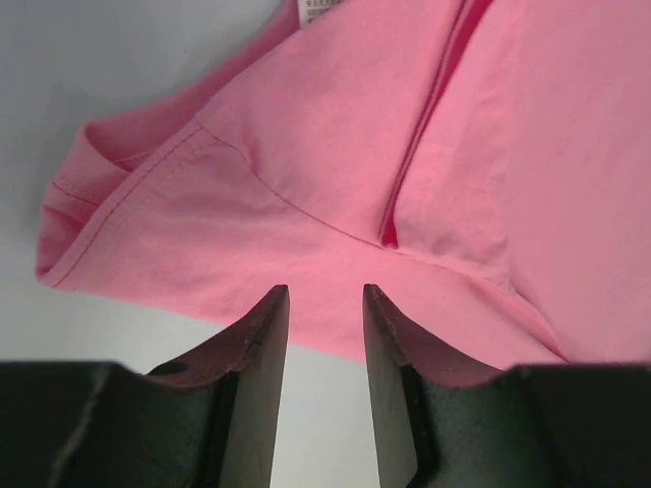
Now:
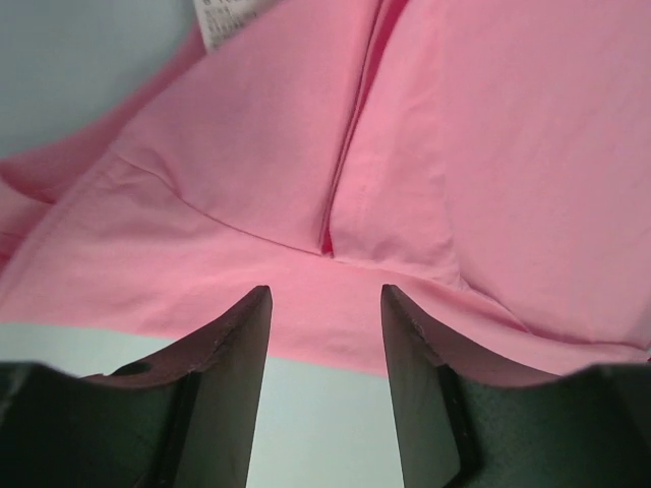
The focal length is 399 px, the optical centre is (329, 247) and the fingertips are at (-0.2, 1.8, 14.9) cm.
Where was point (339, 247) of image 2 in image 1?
[403, 238]
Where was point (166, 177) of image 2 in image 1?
[245, 152]
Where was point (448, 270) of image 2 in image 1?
[500, 271]
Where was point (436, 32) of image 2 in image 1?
[514, 26]
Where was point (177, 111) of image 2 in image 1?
[265, 84]
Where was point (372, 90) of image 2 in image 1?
[453, 79]
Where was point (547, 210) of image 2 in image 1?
[594, 218]
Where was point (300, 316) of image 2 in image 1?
[351, 310]
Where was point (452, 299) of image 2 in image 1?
[495, 303]
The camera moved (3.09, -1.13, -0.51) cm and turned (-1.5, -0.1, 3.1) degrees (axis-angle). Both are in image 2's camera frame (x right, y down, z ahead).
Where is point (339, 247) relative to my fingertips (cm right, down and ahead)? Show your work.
Match in image 1: (403, 238)
Lens distortion: small
With the camera's turn undone = (403, 238) rotated by (1.5, 0.1, -3.1) degrees = (403, 224)
Parallax in x = 403 - 339 = 64 px
Pixels from centre = 403 - 329 = 74 px
Depth = (focal length * move right - pixels from centre * move ahead) / parallax = (399 * 3.09 - 74 * (-0.51)) / 64 = (1232.91 - (-37.74)) / 64 = 1270.65 / 64 = 19.9 cm
Right of the camera = (x - centre x) * depth / focal length = (339 - 329) * 19.9 / 399 = 0.5 cm
Down from the camera = (y - centre y) * depth / focal length = (247 - 247) * 19.9 / 399 = 0.0 cm
From the fingertips = (right, down, depth) - fingertips = (0.5, 0.0, 19.9) - (-0.2, 1.8, 14.9) = (0.7, -1.8, 5.0) cm
If I closed now, would that point be between the fingertips? no
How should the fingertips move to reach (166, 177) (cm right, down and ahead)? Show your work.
Match in image 1: (245, 152)
Lens distortion: small
With the camera's turn undone = (245, 152) rotated by (1.5, 0.1, -3.1) degrees = (240, 146)
Parallax in x = 240 - 166 = 74 px
Pixels from centre = 240 - 329 = -89 px
Depth = (focal length * move right - pixels from centre * move ahead) / parallax = (399 * 3.09 - (-89) * (-0.51)) / 74 = (1232.91 - 45.39) / 74 = 1187.52 / 74 = 16.0 cm
Right of the camera = (x - centre x) * depth / focal length = (166 - 329) * 16.0 / 399 = -6.5 cm
Down from the camera = (y - centre y) * depth / focal length = (177 - 247) * 16.0 / 399 = -2.8 cm
From the fingertips = (right, down, depth) - fingertips = (-6.5, -2.8, 16.0) - (-0.2, 1.8, 14.9) = (-6.3, -4.6, 1.1) cm
If I closed now, would that point be between the fingertips? no
